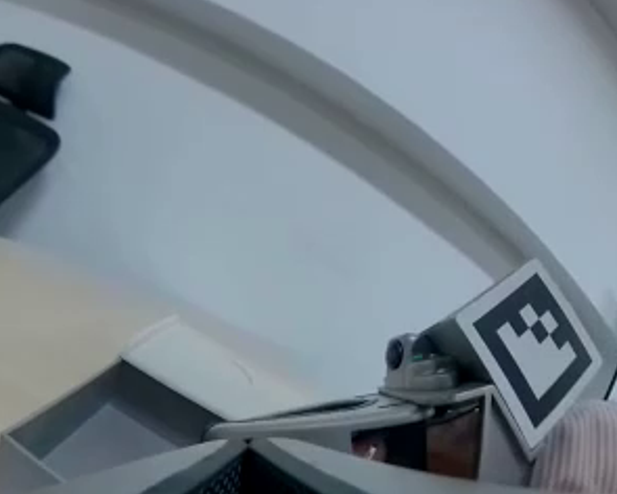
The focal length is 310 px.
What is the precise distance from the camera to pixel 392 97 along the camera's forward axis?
0.842 metres

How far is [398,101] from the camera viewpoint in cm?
84.7

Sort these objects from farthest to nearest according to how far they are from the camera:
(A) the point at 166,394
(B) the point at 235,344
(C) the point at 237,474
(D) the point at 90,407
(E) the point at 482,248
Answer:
(E) the point at 482,248 > (B) the point at 235,344 > (A) the point at 166,394 > (D) the point at 90,407 > (C) the point at 237,474

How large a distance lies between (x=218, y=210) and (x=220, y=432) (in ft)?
2.628

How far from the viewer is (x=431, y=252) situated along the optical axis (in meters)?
1.042

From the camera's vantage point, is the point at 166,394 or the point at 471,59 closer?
the point at 166,394

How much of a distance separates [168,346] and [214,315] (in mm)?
613

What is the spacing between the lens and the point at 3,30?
0.690 meters

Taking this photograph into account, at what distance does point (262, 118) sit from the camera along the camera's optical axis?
0.910 meters

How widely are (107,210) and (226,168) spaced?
0.367 metres

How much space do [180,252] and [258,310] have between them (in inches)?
11.07

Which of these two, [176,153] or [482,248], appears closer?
[176,153]

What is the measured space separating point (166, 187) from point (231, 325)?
438 millimetres

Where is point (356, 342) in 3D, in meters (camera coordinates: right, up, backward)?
(0.156, -0.296, -0.967)

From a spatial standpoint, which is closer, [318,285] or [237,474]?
[237,474]

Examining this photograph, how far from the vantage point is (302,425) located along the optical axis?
116 millimetres

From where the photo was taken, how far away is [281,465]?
79 millimetres

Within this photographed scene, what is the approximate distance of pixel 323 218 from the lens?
94.8 cm

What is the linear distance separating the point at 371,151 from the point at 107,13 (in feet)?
3.216

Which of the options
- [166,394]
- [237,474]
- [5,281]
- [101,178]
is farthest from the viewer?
[101,178]

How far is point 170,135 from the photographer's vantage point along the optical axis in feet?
2.756

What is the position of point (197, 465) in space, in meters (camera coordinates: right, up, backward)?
(-0.031, -0.065, -0.076)

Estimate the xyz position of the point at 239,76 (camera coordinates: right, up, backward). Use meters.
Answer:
(-0.195, 0.525, -0.896)
